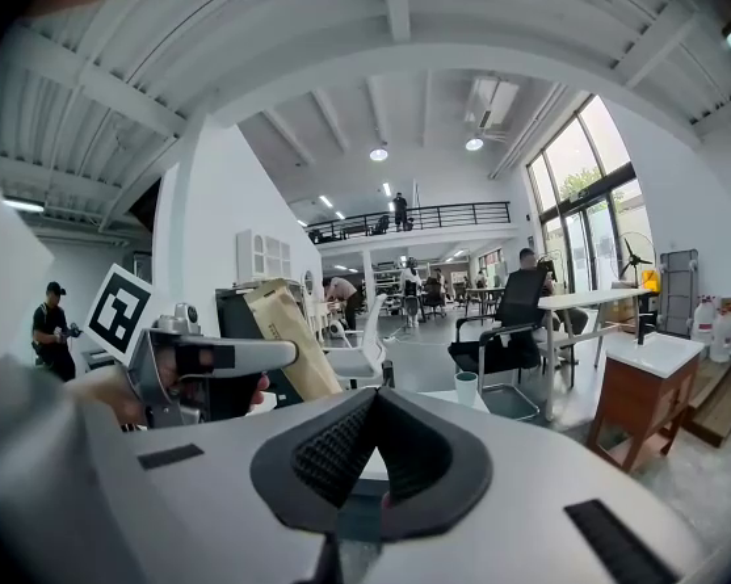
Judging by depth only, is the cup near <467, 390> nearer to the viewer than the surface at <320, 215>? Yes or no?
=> Yes
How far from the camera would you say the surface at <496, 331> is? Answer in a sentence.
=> The surface at <496, 331> sits about 0.91 m away.
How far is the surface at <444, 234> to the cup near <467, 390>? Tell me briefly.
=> Best guess: 6.22 m.
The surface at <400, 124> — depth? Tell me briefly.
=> Depth: 4.98 m.
